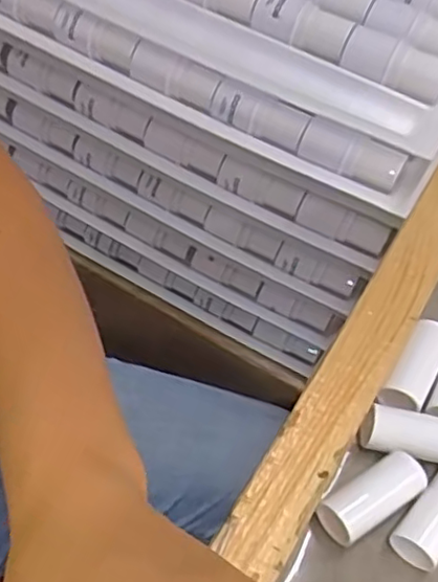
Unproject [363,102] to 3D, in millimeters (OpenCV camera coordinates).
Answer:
(77, -102, 382)

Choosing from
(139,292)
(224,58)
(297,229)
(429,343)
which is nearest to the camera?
(429,343)

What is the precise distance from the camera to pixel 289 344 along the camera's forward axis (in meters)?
0.54

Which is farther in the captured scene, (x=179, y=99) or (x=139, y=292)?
(x=139, y=292)

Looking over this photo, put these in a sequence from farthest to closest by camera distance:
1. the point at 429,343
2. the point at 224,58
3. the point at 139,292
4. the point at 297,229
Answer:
the point at 139,292
the point at 297,229
the point at 224,58
the point at 429,343

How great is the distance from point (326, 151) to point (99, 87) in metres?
0.16

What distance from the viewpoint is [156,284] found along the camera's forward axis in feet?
1.86

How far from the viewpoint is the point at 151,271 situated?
22.07 inches

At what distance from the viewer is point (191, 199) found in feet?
1.55

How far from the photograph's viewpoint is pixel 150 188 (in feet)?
1.58

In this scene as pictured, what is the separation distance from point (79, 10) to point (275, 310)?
245mm

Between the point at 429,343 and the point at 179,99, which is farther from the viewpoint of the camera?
the point at 179,99

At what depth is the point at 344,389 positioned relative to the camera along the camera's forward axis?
294 mm

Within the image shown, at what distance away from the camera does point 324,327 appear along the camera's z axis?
499mm

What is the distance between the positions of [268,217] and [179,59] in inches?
4.30

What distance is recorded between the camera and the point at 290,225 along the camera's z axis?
0.43m

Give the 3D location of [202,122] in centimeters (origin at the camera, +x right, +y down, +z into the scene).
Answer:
(-1.2, -9.9, 40.7)

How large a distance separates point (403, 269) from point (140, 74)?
0.20m

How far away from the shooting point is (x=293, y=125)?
386 mm

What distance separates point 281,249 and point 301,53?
0.412 feet

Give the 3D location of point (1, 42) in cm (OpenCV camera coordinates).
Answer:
(-15.1, -16.9, 45.7)

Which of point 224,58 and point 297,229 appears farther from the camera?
point 297,229

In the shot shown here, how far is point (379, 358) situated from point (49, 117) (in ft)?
1.02
